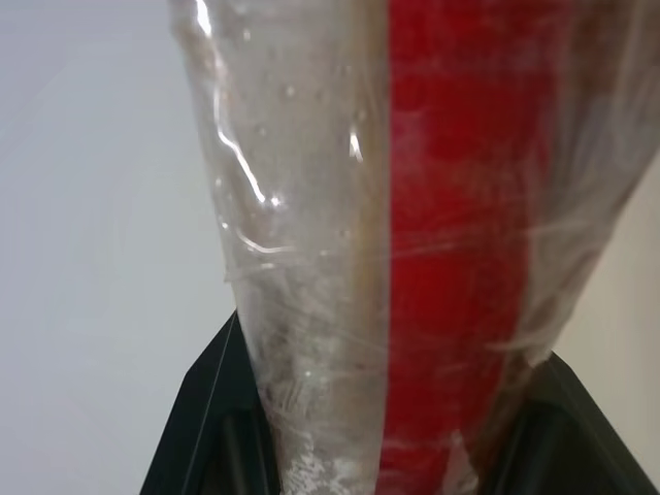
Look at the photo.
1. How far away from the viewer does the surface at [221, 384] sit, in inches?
2.7
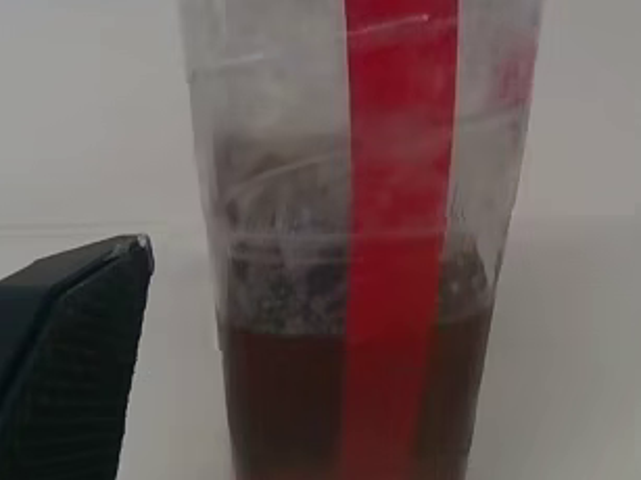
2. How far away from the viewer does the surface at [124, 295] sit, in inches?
4.0
